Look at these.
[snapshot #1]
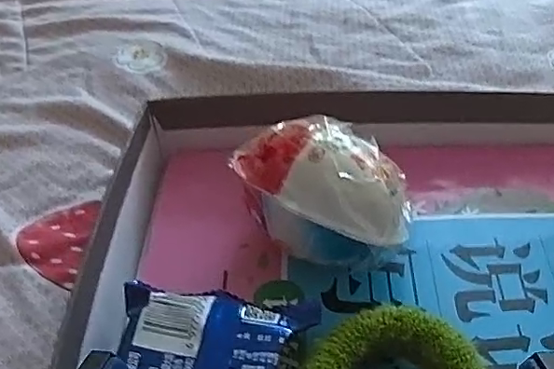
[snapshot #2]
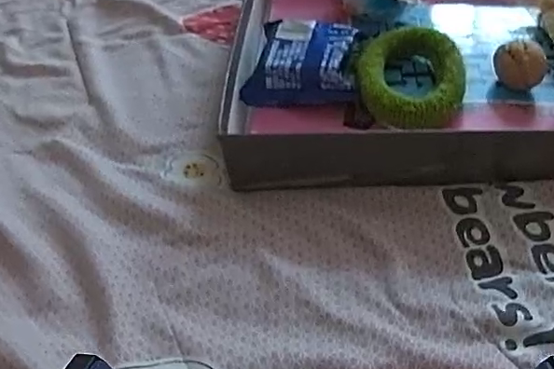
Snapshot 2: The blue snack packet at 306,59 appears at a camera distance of 33.4cm.
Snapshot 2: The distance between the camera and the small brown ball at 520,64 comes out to 32.5cm.
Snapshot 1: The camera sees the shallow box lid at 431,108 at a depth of 27.7cm.
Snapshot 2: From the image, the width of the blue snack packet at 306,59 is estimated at 5.6cm.
